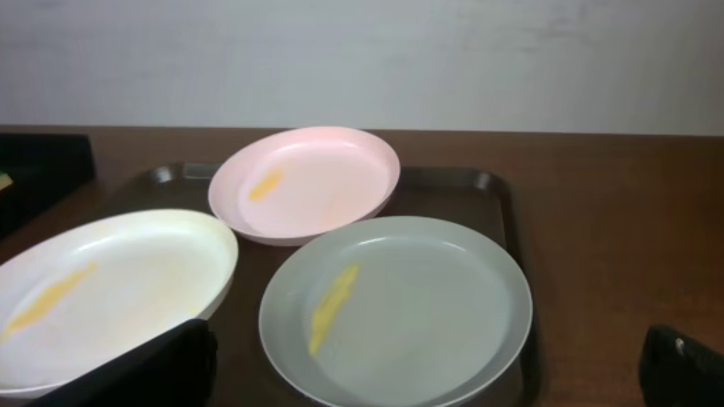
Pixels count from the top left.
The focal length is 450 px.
Measured at the fingertips, my distance to the pale pink plate located at [309, 182] is 401 mm.
To bring the tool in line with the brown tray located at [459, 195], nudge it right.
Counting only the direction the gripper points, the grey plate located at [427, 334] is ahead of the jaw tips by 165 mm.
